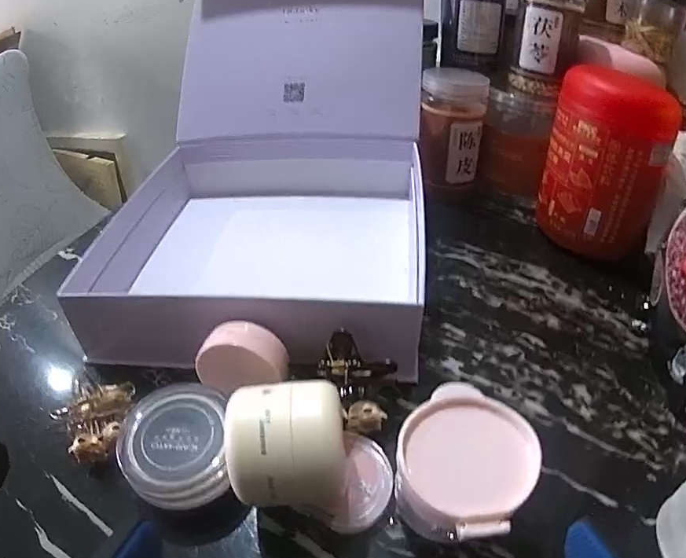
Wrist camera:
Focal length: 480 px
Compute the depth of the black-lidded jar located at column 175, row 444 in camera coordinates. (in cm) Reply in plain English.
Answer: The estimated depth of the black-lidded jar located at column 175, row 444 from the camera is 21.1 cm.
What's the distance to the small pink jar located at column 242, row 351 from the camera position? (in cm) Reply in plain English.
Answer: The small pink jar located at column 242, row 351 is at a depth of 23.6 cm.
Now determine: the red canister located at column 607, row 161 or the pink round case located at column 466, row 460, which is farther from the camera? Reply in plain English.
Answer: Of the red canister located at column 607, row 161 and the pink round case located at column 466, row 460, the one sitting further away is the red canister.
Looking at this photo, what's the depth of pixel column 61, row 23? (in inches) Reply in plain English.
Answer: Pixel column 61, row 23 is at a depth of 32.4 in.
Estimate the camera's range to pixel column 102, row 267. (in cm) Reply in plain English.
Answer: The range from the camera to pixel column 102, row 267 is 31.6 cm.
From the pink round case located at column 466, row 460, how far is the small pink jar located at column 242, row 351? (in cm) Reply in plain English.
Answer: The pink round case located at column 466, row 460 and the small pink jar located at column 242, row 351 sit about 12.1 cm from each other.
